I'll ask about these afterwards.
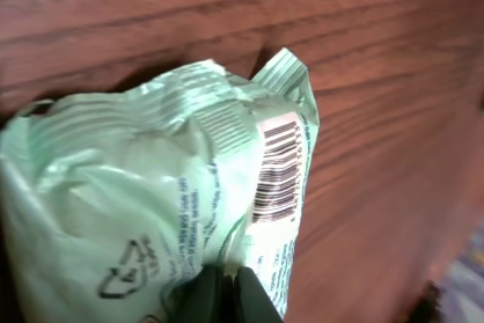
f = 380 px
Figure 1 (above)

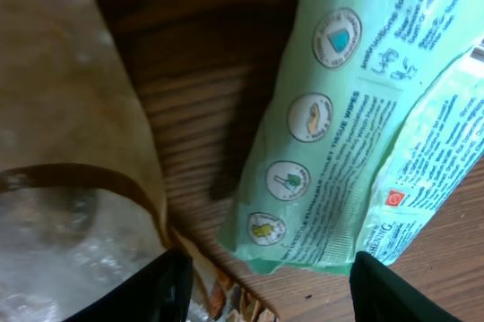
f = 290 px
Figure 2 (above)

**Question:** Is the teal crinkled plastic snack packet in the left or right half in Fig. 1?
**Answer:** left

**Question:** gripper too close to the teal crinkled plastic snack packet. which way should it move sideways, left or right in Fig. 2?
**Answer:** left

